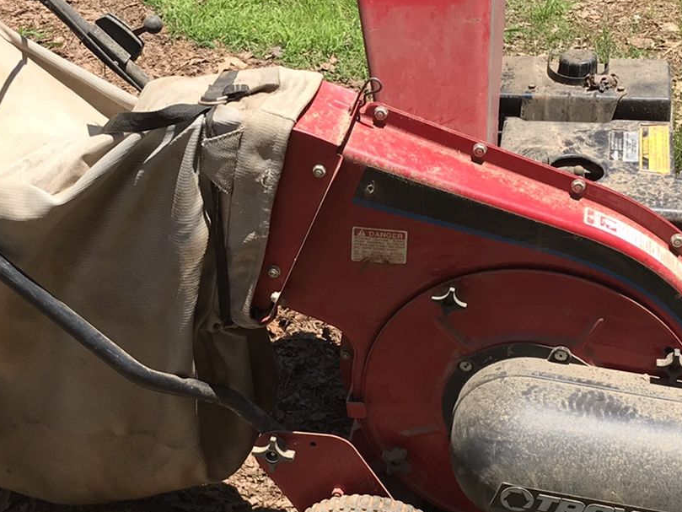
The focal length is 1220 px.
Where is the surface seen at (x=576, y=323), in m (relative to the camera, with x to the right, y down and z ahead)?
(0.55, 0.16, 2.82)

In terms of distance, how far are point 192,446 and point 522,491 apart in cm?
98

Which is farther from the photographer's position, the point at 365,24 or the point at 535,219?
the point at 365,24

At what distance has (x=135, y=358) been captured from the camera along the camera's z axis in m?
3.04

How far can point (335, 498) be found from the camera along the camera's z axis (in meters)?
3.00

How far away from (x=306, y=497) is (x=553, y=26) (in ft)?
10.6

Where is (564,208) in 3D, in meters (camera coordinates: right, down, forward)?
(0.51, -0.11, 2.75)

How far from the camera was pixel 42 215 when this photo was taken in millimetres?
2812

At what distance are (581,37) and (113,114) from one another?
9.27 ft

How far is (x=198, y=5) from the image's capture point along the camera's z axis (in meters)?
5.94

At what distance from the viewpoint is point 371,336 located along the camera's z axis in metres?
2.97

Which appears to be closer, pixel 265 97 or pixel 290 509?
pixel 265 97

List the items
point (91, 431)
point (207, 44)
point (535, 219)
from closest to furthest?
point (535, 219), point (91, 431), point (207, 44)

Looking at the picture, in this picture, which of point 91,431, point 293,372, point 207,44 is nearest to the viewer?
point 91,431

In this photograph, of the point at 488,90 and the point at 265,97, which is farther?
the point at 488,90

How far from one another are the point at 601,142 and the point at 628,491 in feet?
4.36

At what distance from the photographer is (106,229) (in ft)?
9.44

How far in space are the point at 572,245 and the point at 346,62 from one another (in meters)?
2.85

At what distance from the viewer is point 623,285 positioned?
9.08 ft

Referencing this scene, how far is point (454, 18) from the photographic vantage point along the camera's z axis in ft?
10.9

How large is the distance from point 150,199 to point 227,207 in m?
0.18

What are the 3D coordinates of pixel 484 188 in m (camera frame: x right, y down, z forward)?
(0.32, -0.15, 2.73)

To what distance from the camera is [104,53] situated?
363cm
